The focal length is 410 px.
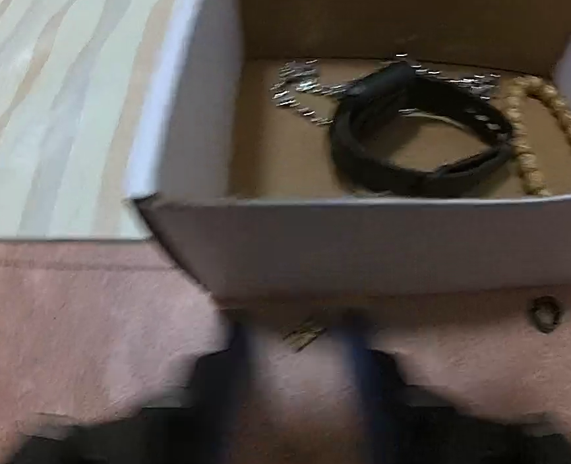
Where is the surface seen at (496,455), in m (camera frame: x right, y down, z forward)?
(0.042, 0.046, 0.065)

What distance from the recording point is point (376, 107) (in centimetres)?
13.8

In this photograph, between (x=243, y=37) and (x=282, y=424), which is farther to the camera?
(x=243, y=37)

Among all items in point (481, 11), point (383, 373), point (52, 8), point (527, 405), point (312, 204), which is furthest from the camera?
point (52, 8)

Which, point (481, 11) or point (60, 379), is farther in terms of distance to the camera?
point (481, 11)

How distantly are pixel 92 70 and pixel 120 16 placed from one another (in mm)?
49

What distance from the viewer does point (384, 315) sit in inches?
5.19

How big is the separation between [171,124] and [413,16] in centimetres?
13.0

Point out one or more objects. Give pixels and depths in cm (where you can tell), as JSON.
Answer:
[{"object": "open white cardboard box", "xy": [422, 242], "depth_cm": 8.7}, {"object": "beaded bracelet", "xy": [567, 130]}, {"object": "silver chain", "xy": [303, 85]}, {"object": "black bracelet", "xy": [415, 144]}]

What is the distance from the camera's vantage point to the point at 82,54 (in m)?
0.193

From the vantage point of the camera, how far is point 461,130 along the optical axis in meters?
0.162

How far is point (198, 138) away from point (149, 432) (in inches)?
2.91

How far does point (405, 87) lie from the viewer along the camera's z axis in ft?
0.460

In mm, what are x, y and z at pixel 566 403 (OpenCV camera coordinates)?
(103, 65, 113)

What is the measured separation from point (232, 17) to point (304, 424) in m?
0.149

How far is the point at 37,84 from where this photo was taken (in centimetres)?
18.5

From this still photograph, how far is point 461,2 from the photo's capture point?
0.145m

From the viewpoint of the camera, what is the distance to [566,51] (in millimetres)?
157
